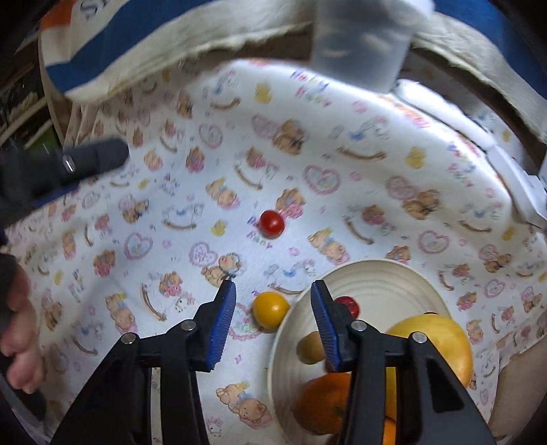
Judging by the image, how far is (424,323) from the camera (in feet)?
0.34

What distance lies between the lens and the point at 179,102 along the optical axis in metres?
0.19

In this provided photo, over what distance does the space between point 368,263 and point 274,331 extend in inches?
4.01

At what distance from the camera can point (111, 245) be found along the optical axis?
0.589 ft

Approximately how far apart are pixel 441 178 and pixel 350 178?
8.2 centimetres

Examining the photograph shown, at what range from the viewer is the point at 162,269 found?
17.6 cm

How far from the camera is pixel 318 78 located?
0.13 m

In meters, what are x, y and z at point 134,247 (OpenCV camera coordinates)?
(-0.145, 0.017, 0.184)

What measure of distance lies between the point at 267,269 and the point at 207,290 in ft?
0.19

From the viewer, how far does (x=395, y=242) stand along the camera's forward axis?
0.637ft

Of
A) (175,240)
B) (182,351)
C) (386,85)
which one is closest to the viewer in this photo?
(182,351)

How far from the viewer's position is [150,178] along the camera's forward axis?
0.24m

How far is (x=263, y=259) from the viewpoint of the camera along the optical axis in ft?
0.65

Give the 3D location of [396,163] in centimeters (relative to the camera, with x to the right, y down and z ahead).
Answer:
(9.7, -5.3, 13.9)

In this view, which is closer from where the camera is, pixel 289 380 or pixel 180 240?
pixel 289 380

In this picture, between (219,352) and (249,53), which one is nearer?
(219,352)

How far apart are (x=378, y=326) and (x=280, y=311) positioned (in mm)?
98

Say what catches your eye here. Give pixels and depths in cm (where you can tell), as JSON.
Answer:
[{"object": "cream plate", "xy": [386, 277], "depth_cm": 18.1}, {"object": "yellow tomato", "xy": [269, 310], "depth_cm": 14.6}, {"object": "big yellow apple", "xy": [441, 342]}, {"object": "red tomato", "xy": [271, 224], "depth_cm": 20.2}]
